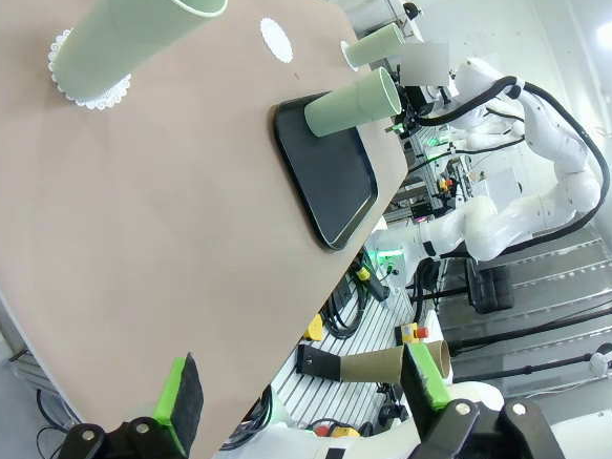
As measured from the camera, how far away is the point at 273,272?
49.2cm

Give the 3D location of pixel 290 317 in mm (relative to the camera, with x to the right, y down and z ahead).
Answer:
(-21, 118, 501)

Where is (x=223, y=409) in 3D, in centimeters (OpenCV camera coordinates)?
(-8.7, 18.8, 36.4)

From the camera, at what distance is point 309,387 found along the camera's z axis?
73.3 centimetres

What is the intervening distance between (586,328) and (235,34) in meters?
4.013

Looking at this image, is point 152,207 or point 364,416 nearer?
point 152,207

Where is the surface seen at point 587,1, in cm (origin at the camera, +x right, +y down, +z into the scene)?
(269.7, -217.0, 242.9)

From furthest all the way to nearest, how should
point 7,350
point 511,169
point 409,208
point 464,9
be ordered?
1. point 464,9
2. point 409,208
3. point 511,169
4. point 7,350

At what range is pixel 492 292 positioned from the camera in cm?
320.7

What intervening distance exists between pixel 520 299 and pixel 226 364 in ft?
14.141

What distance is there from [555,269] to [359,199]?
4171 mm

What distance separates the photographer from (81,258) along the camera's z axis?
0.276 m

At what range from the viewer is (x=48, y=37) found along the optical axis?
10.59 inches

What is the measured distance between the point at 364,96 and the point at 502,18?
4.362m

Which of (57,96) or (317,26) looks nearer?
(57,96)

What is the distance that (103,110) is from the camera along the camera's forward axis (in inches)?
12.56

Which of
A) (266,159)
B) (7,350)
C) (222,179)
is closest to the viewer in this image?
(222,179)

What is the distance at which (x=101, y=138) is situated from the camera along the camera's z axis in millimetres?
313

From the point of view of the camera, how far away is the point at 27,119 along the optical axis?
249mm

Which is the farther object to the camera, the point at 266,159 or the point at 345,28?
the point at 345,28

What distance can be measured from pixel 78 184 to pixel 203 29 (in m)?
0.309

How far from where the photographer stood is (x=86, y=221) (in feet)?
0.942

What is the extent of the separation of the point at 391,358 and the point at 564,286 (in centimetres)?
391.8
